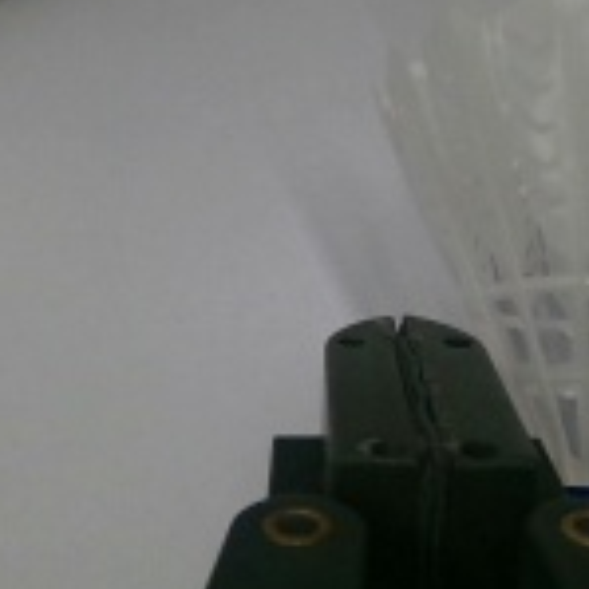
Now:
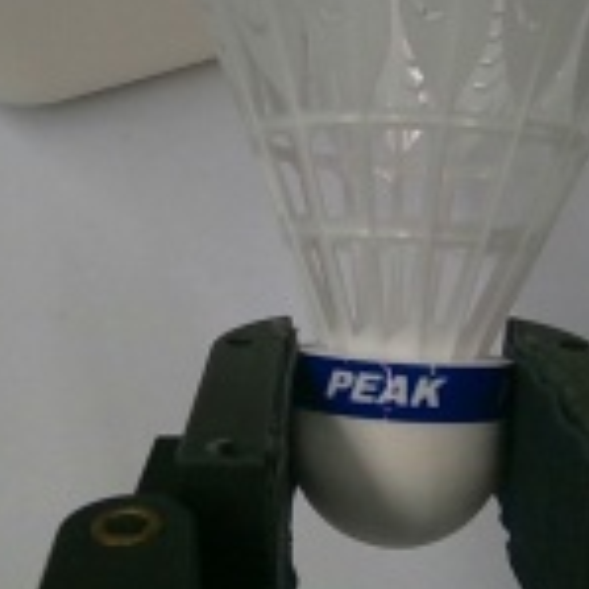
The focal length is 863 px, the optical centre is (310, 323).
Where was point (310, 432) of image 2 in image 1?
moved
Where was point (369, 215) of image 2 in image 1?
moved
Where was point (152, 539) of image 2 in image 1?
on the gripper
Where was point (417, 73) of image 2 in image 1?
moved
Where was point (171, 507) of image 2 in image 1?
on the gripper
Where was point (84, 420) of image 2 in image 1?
out of view
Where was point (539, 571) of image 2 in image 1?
on the gripper
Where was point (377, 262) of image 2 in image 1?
moved
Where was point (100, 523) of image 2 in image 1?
on the gripper
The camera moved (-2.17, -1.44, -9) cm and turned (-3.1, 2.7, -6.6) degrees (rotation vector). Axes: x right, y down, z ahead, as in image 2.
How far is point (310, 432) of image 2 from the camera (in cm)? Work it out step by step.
Match in image 1: it moved, so can't triangulate
Estimated depth ≈ 9.0 cm
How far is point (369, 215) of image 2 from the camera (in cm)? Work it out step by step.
Match in image 1: it moved, so can't triangulate
Estimated depth ≈ 8.2 cm
